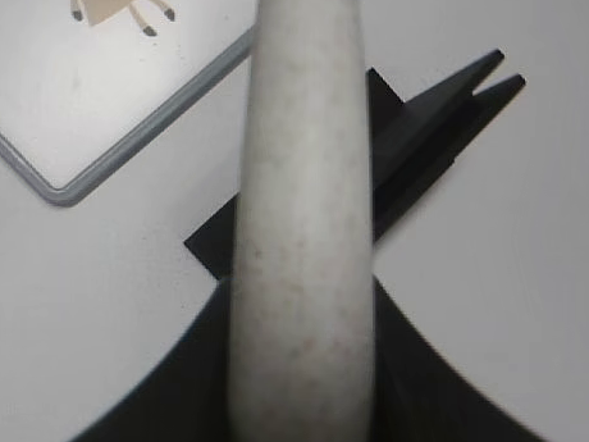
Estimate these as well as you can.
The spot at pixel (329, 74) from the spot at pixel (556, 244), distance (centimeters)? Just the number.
34.7
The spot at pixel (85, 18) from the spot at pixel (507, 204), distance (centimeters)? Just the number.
27.1
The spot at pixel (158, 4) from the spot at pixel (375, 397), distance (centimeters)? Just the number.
31.0
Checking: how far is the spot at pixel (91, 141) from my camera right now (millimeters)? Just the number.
341
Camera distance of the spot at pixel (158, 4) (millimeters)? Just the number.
349
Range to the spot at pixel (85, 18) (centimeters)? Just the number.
34.2
